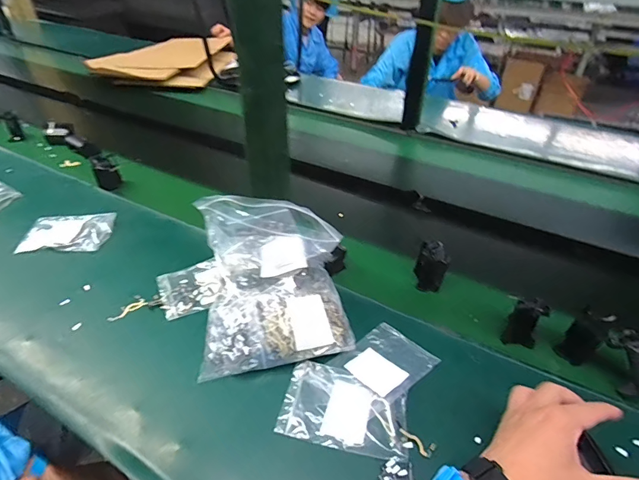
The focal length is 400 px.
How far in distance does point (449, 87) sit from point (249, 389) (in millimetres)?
1800

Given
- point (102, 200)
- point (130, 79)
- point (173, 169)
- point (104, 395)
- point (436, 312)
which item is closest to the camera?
point (104, 395)

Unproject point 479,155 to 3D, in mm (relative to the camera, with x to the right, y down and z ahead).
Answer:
(412, -218, 1026)

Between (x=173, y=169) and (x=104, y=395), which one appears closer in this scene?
(x=104, y=395)

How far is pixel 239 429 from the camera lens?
18.45 inches

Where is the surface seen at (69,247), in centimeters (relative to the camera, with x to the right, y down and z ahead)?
(-44.3, 1.3, 70.4)

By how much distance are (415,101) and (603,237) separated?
1.841 ft

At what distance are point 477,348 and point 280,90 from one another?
427 mm

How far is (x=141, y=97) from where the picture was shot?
1.36 m

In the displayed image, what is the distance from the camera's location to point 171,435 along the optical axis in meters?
0.47

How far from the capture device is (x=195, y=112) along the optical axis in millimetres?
1248

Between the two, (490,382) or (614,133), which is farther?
(614,133)

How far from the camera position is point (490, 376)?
51.3cm

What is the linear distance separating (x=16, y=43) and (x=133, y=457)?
2315 mm

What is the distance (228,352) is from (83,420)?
0.18m

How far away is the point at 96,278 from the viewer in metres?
0.65

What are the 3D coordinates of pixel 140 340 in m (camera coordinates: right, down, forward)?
(-0.252, 0.141, 0.559)

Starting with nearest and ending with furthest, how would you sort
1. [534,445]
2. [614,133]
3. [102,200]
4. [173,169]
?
[534,445]
[102,200]
[173,169]
[614,133]

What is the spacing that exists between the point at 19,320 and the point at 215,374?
1.039ft

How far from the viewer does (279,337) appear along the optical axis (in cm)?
51.3

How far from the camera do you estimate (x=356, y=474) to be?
0.43 meters

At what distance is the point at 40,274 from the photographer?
0.66m

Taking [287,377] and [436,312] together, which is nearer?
[287,377]
